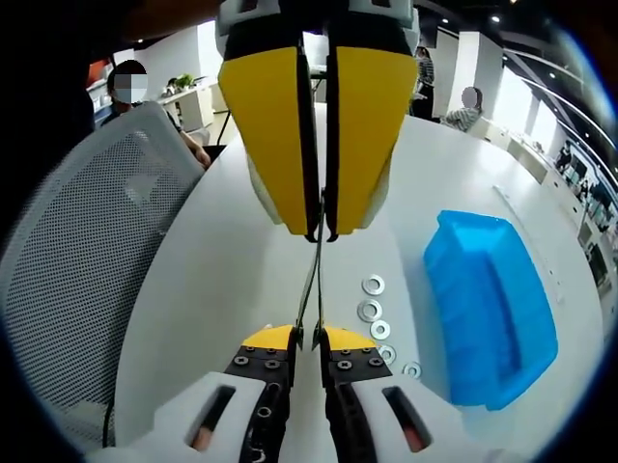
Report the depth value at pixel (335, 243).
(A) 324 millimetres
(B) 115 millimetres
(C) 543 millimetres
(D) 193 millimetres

D

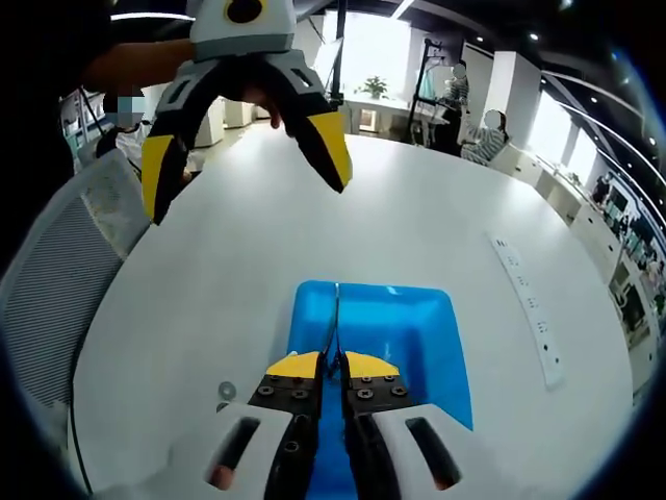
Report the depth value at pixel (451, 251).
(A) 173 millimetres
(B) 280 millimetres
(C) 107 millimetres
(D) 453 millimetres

B

